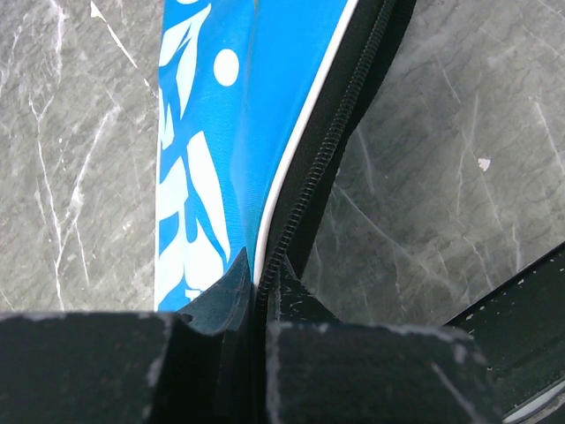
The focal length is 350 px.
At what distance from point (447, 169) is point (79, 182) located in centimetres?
31.5

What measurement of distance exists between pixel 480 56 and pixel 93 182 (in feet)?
1.116

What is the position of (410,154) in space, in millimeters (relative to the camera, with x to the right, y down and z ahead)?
(98, -45, 260)

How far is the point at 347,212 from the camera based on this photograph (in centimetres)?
26.3

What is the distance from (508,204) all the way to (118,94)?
0.340 metres

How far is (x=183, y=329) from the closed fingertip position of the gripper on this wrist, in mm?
111

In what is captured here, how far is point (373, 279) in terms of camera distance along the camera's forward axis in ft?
0.827

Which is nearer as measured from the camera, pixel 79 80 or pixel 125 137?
pixel 125 137

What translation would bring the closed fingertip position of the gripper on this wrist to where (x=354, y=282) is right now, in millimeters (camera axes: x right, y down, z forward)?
(60, 32, 105)

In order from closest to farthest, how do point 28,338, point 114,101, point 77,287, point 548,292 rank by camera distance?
point 28,338, point 548,292, point 77,287, point 114,101

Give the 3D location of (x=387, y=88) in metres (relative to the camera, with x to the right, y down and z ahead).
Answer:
(0.083, -0.099, 0.271)

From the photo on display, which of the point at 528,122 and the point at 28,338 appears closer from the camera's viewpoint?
the point at 28,338

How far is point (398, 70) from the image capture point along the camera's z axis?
10.69 inches

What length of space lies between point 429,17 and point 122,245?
31.6 centimetres

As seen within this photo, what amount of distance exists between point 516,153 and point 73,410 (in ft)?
0.957

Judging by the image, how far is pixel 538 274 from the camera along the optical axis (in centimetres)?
23.0

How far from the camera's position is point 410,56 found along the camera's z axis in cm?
27.1

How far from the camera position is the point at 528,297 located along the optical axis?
0.229m

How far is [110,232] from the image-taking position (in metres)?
0.301

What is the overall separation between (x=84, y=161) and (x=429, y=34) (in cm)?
31.7

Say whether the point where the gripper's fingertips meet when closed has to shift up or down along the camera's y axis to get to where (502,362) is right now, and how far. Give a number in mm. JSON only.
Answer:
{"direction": "down", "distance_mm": 80}

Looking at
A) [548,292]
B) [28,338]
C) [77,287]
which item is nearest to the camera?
[28,338]

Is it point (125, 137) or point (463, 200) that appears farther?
point (125, 137)

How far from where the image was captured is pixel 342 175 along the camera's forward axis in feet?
0.879

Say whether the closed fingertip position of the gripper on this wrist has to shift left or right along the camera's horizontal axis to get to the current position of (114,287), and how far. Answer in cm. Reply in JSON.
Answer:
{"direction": "left", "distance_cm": 13.6}

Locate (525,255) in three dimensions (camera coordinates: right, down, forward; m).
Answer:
(0.168, 0.028, 0.235)

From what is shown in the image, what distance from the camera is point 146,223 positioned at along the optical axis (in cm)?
29.6
